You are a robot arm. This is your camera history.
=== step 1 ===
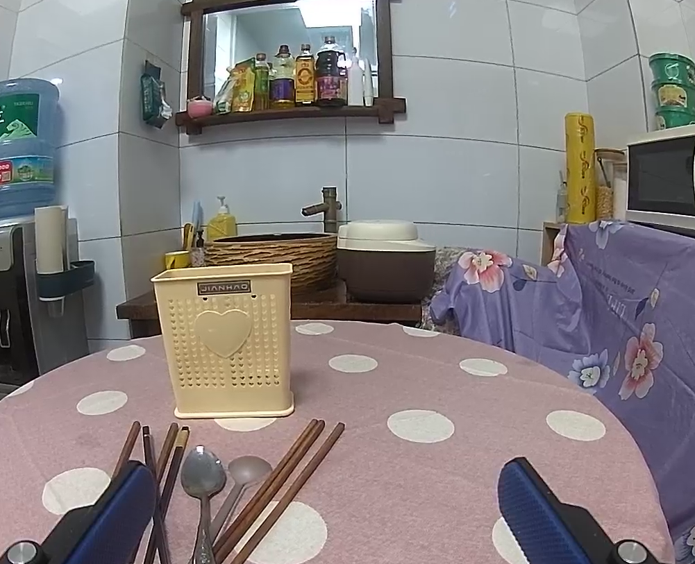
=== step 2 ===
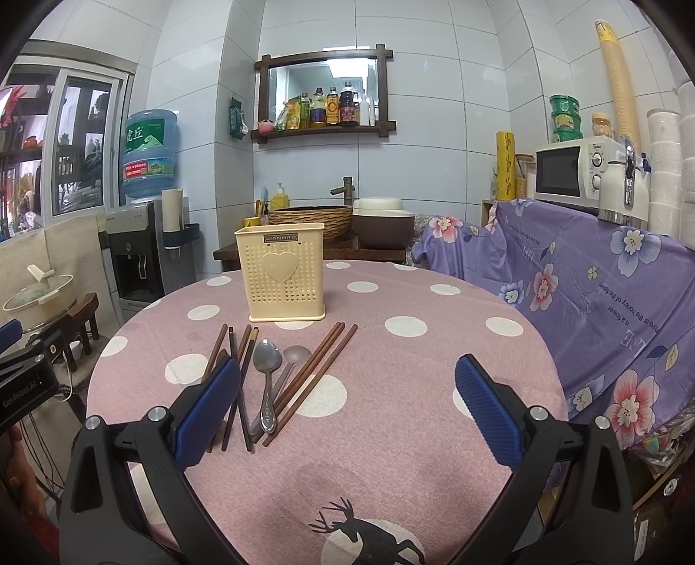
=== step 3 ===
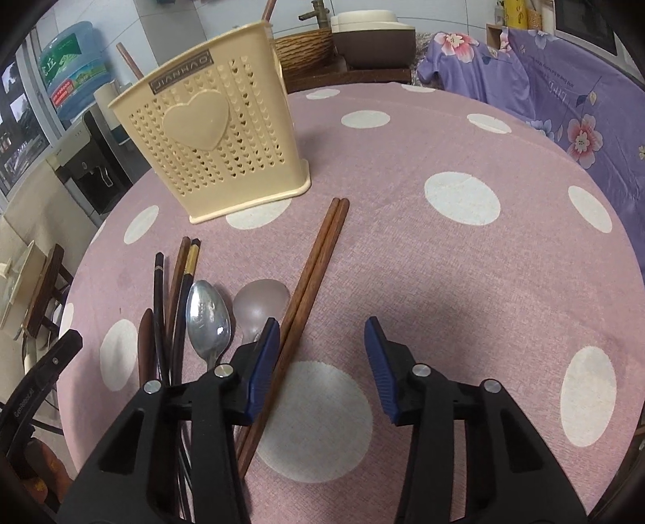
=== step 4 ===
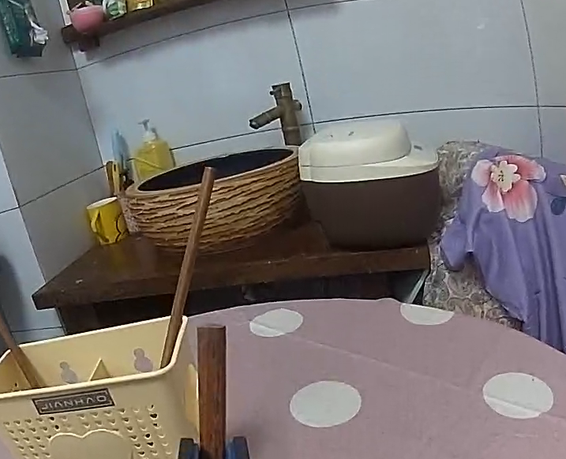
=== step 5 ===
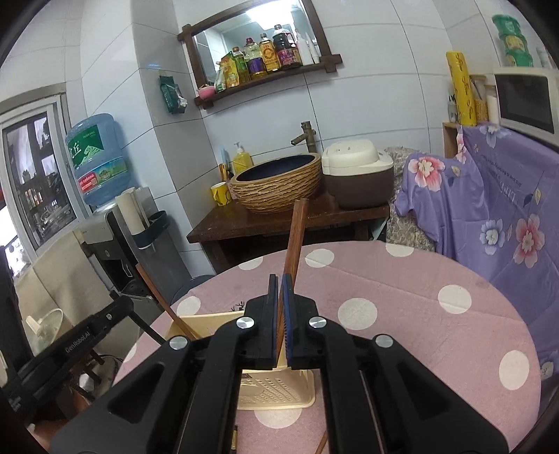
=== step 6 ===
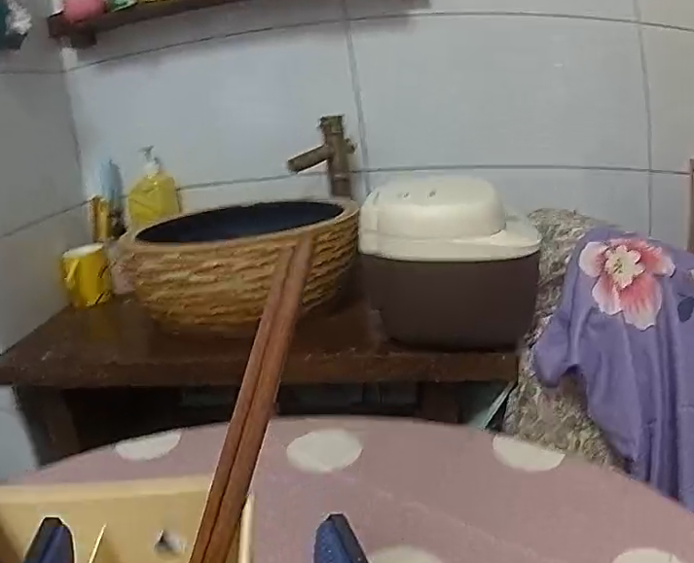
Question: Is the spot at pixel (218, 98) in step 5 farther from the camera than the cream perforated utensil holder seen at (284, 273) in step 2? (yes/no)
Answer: yes

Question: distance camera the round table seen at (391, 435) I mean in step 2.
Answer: 21.7 centimetres

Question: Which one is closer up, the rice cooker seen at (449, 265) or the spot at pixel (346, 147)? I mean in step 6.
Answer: the rice cooker seen at (449, 265)

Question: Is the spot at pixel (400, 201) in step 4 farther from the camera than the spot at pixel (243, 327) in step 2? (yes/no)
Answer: yes

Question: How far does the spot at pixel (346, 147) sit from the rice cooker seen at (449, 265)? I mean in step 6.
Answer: 46.3 centimetres

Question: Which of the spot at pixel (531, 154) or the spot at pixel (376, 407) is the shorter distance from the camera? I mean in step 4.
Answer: the spot at pixel (376, 407)

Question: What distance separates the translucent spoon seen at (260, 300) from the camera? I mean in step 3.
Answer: 15.9 centimetres

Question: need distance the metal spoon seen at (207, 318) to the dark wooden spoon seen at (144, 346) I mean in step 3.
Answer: 6.7 centimetres

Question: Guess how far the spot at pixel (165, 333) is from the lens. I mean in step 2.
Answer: 38.6 centimetres

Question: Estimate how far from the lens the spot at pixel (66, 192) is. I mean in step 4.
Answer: 112.1 centimetres

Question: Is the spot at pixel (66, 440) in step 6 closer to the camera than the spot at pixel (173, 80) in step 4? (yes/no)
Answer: yes

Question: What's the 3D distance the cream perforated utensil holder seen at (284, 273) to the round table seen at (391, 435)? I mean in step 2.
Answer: 29.4 centimetres

